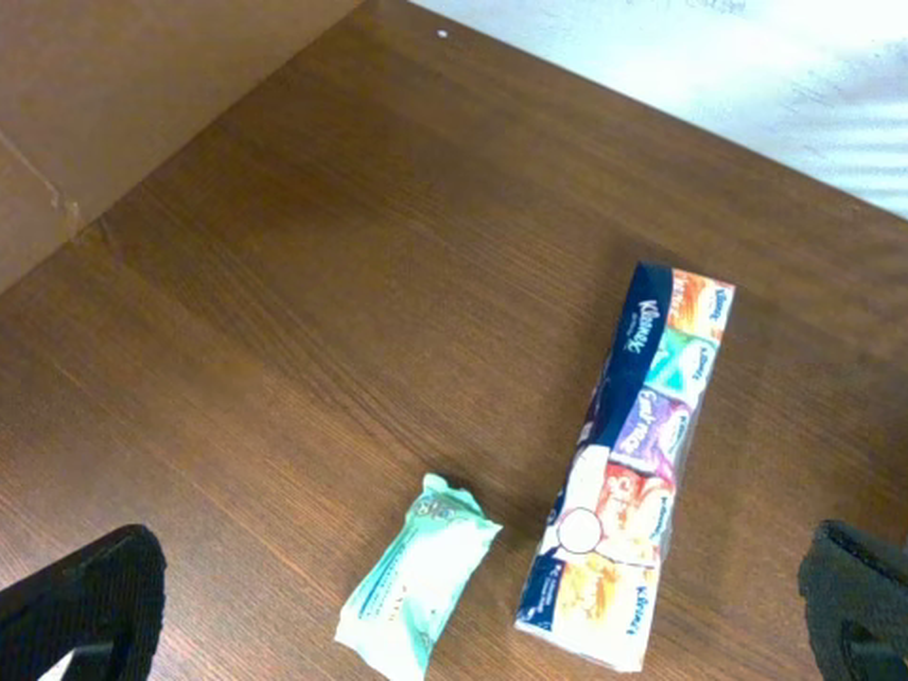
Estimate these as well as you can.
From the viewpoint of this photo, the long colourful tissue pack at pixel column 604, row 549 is 35.9 cm away.
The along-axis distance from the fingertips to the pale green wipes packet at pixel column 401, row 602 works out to 19.4 cm.
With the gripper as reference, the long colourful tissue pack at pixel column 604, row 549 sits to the right.
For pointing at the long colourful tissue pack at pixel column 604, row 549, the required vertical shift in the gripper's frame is down.
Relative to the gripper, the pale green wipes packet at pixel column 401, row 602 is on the left.
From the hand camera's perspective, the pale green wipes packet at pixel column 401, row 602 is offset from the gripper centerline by 23.4 cm down.
